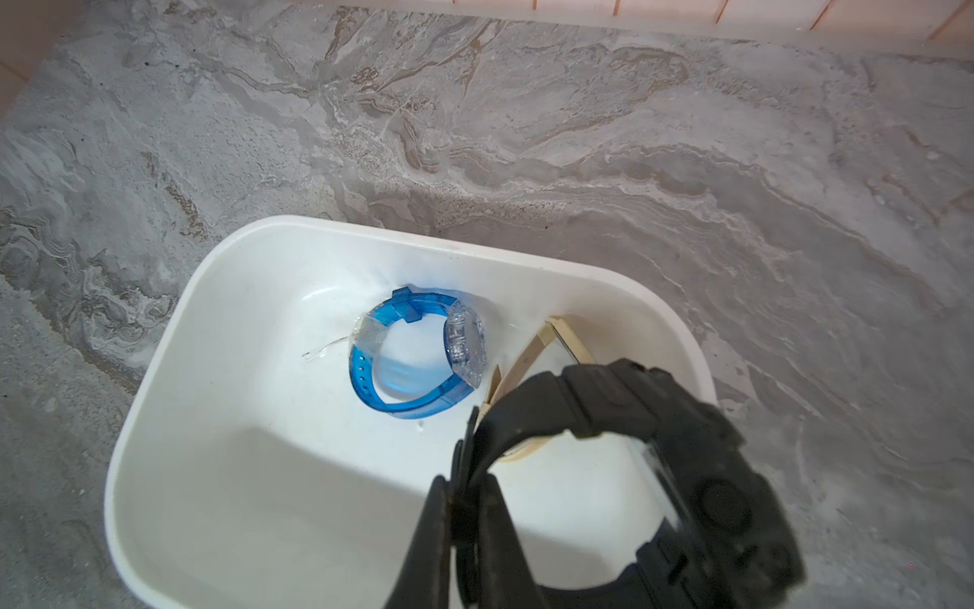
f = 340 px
Operator: Quick check: width of the blue watch at (x=411, y=305) (cm)? Tell me briefly.
Robot: The real width of the blue watch at (x=411, y=305) is roughly 8.0 centimeters.
